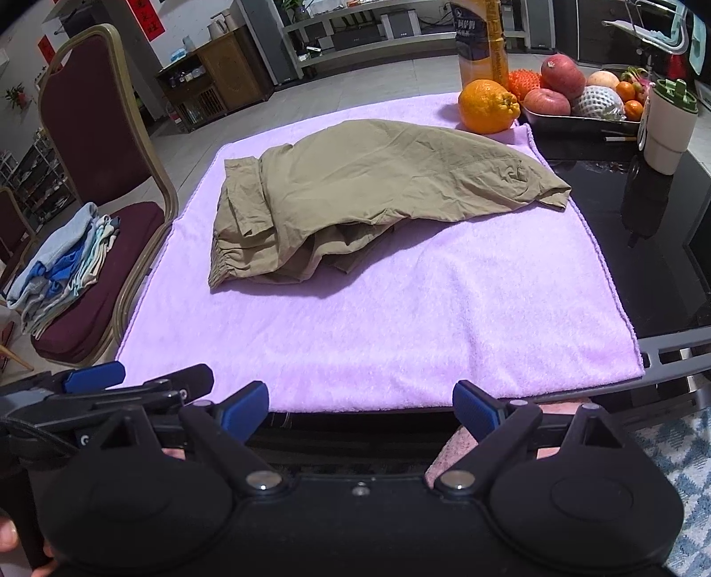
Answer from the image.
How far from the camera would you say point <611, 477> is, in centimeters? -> It's 4.5 centimeters away.
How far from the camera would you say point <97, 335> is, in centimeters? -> It's 41.0 centimeters away.
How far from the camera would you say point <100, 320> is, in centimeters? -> It's 41.5 centimeters away.
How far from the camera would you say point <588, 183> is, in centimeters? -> It's 34.7 centimeters away.
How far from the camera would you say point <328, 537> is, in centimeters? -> It's 4.2 centimeters away.
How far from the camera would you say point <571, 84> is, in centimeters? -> It's 36.6 centimeters away.
